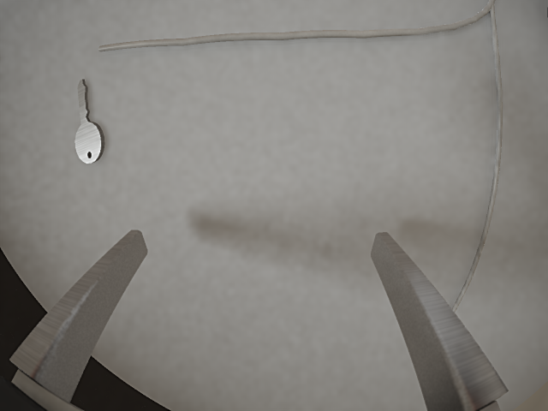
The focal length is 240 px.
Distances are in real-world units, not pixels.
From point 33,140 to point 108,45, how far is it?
0.314 ft

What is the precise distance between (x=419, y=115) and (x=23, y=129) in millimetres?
256

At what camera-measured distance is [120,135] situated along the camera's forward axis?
103 mm

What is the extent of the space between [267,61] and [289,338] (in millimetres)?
155

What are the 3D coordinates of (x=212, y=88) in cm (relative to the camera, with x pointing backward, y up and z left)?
(-9.5, 5.1, 2.7)

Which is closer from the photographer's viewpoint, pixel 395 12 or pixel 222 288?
pixel 395 12

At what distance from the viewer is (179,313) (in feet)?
0.452

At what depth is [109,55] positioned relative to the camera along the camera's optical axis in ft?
0.292

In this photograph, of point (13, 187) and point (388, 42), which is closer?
point (388, 42)

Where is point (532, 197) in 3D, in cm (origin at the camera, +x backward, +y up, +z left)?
(-9.6, 0.6, -17.7)

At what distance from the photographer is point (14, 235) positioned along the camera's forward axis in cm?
13.7

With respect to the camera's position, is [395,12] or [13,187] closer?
[395,12]

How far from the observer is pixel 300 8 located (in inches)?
3.16

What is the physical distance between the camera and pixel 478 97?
3.31 inches

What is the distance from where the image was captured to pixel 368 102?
0.092 meters

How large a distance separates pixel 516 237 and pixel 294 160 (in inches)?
6.57

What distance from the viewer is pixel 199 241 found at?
11.9cm

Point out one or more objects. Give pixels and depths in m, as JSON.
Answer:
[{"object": "key", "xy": [87, 131], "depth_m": 0.100}]
